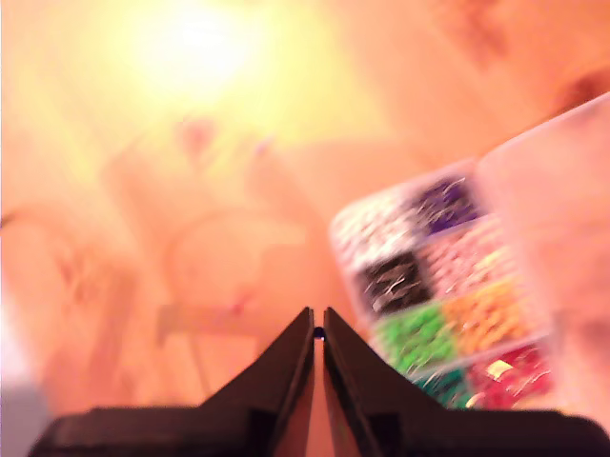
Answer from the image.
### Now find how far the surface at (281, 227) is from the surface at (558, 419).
16.7 centimeters

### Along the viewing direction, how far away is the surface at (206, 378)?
21.1 centimeters

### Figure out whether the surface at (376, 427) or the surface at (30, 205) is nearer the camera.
the surface at (376, 427)

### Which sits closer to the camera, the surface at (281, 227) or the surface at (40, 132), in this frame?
the surface at (281, 227)

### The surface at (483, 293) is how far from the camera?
18.3 centimeters

